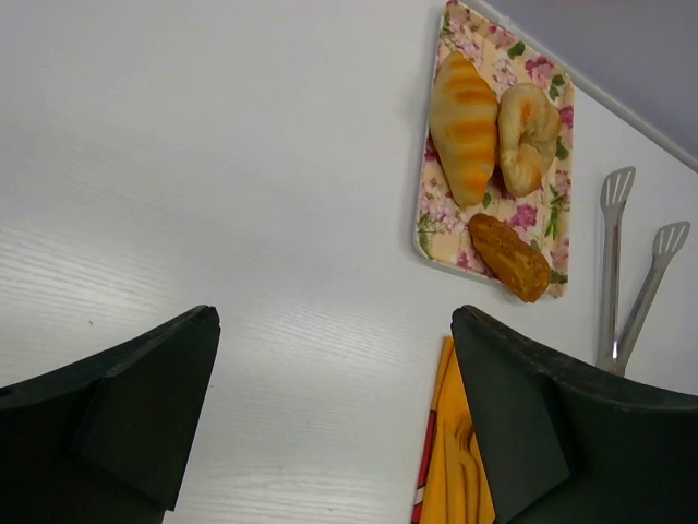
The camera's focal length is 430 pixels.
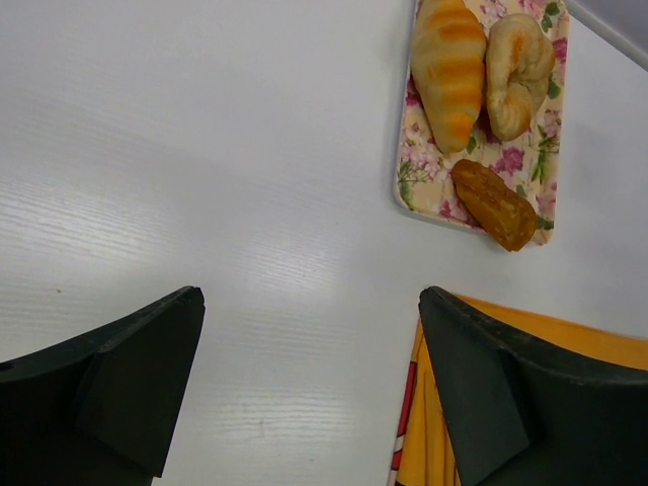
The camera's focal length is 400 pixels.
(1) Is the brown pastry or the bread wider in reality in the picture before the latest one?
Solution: The bread.
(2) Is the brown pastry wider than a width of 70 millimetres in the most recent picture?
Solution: No.
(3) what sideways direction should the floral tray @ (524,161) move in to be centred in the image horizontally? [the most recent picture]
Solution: Left.
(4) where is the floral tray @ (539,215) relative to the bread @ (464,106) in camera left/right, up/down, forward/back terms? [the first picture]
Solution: Right 113 millimetres / down 87 millimetres / forward 101 millimetres.
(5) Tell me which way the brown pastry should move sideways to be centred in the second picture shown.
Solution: Left.
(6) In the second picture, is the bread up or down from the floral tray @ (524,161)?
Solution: Up.
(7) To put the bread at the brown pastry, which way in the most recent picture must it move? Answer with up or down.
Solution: Down.
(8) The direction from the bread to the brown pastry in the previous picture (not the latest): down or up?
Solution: Down.
